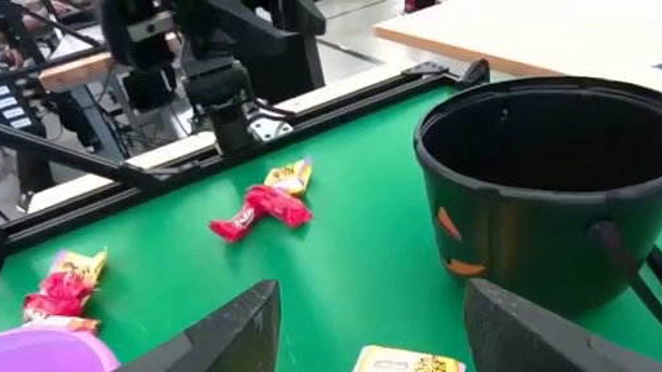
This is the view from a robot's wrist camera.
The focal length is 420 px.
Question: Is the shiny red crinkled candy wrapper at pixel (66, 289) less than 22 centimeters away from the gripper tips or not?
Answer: no

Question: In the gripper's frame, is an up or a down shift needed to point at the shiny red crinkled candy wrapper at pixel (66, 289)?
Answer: down

